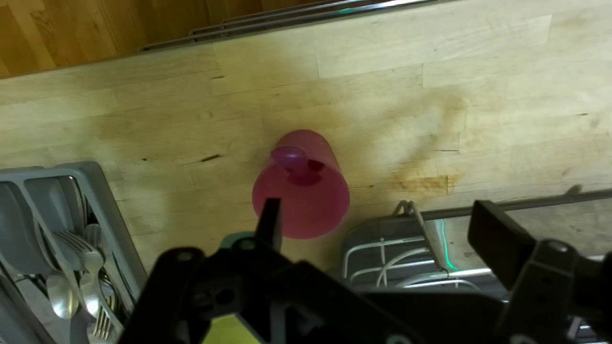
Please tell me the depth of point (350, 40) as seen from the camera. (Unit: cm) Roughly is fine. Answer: 30 cm
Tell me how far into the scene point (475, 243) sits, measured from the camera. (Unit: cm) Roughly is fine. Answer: 15 cm
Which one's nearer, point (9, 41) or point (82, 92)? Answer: Point (82, 92)
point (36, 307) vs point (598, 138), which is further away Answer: Point (36, 307)
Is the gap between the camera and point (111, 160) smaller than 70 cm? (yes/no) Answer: Yes
